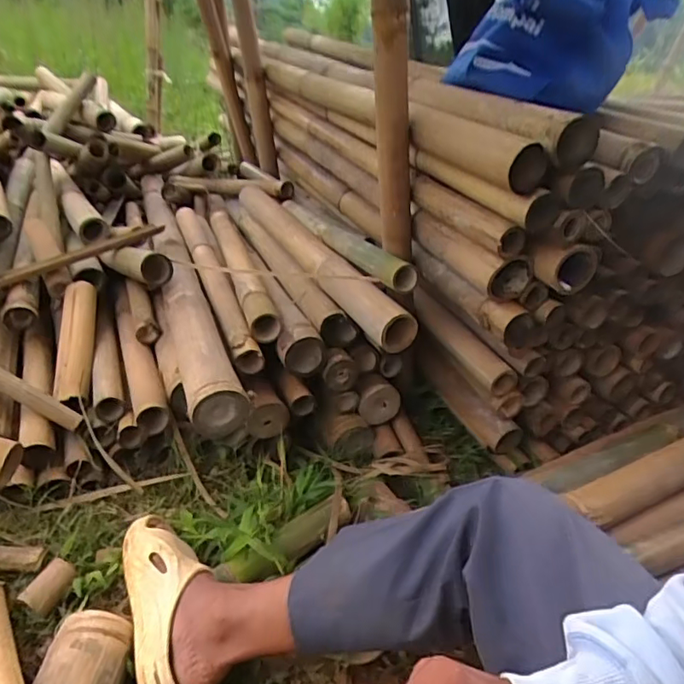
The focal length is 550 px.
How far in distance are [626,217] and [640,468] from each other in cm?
38.7

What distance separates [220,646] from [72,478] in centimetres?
42.1

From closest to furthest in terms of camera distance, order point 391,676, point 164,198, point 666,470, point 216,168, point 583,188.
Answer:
point 391,676 → point 583,188 → point 666,470 → point 164,198 → point 216,168

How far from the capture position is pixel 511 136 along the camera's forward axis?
0.723 meters

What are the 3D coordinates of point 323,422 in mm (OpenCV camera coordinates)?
(-34, 152, 1027)

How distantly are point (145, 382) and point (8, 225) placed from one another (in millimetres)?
522

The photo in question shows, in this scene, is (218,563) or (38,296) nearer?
(218,563)

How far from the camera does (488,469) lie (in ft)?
3.323

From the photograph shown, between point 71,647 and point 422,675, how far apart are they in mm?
467

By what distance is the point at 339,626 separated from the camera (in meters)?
0.579

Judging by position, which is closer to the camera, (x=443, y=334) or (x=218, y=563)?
(x=218, y=563)

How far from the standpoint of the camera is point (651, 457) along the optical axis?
87.7 centimetres

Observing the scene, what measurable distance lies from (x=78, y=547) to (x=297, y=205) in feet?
3.110

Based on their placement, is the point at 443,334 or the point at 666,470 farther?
the point at 443,334

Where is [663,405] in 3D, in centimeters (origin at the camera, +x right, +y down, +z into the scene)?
(66.1, 13.1, 112.3)

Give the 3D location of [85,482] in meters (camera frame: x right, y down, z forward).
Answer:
(-0.418, 0.229, 0.890)

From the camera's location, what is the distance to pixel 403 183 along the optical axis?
3.189 ft

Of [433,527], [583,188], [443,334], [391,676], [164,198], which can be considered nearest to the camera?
[433,527]

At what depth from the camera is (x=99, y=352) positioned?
39.62 inches

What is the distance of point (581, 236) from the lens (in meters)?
0.773

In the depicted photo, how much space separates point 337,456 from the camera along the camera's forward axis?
1030 millimetres

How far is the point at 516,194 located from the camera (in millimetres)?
725

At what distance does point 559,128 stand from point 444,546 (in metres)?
0.527
